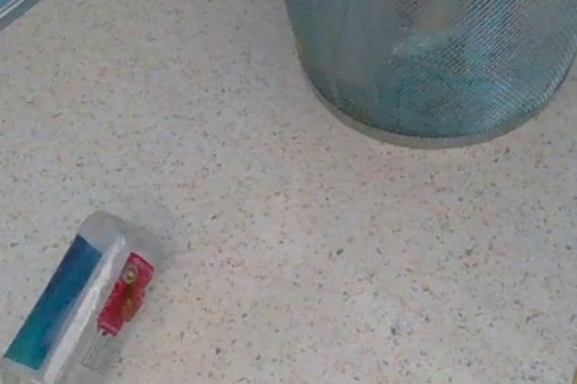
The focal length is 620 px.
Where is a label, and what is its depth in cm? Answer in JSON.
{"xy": [40, 329], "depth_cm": 38.0}
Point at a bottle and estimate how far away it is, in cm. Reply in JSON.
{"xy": [97, 288], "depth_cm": 38.8}
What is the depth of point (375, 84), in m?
0.404
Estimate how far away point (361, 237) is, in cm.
43.0
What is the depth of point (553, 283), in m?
0.393
